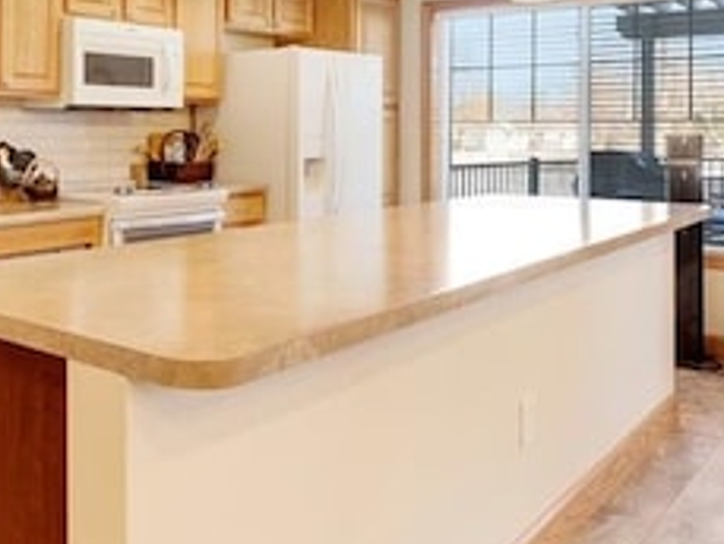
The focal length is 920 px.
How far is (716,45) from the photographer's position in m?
5.24

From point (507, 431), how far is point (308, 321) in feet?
3.93

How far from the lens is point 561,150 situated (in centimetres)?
579

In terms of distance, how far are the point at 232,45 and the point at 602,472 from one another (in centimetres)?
324

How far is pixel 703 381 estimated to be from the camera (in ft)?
15.9

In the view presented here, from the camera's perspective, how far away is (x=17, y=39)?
368 centimetres

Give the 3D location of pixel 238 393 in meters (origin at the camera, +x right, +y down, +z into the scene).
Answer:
(-0.22, 0.20, 1.59)

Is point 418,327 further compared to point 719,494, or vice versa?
point 719,494

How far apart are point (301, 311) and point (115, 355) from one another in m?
0.39

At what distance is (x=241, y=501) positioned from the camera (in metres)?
1.61

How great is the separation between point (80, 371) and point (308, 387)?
0.48 metres

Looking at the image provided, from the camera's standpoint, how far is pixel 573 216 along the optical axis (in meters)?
3.36

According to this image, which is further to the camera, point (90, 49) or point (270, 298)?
point (90, 49)

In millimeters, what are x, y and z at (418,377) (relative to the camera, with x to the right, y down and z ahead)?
(104, 217, 2119)

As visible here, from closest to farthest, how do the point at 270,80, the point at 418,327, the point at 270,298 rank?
the point at 270,298 → the point at 418,327 → the point at 270,80

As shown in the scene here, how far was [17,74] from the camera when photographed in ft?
12.2

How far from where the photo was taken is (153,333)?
138 centimetres

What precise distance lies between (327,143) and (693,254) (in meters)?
1.89

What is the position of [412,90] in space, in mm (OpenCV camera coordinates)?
(305, -1195, 6073)

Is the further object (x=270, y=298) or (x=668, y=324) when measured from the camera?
(x=668, y=324)

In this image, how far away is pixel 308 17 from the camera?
5.59 meters

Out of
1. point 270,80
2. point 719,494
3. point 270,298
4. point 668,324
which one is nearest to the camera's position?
point 270,298

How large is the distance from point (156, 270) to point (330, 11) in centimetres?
397
